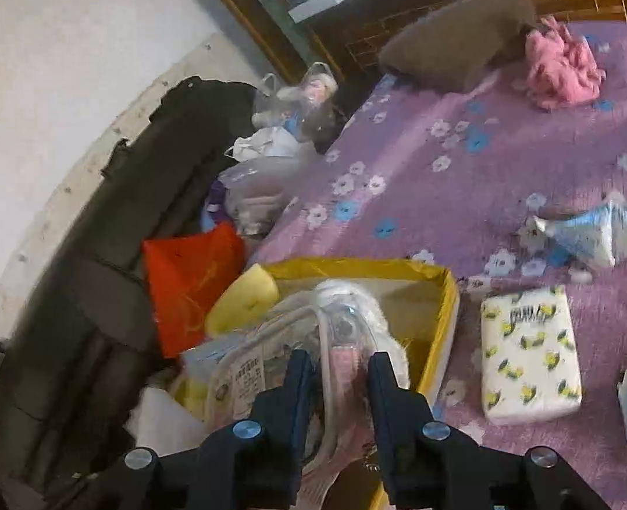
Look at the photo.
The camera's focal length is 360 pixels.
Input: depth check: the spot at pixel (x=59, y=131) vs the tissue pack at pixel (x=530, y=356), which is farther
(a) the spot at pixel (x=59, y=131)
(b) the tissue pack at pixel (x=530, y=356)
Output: (a) the spot at pixel (x=59, y=131)
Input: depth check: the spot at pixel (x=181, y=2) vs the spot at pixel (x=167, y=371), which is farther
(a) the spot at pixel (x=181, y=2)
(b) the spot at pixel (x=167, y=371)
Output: (a) the spot at pixel (x=181, y=2)
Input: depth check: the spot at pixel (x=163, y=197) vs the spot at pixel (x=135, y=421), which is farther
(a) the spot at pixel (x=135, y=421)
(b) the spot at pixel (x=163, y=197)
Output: (b) the spot at pixel (x=163, y=197)
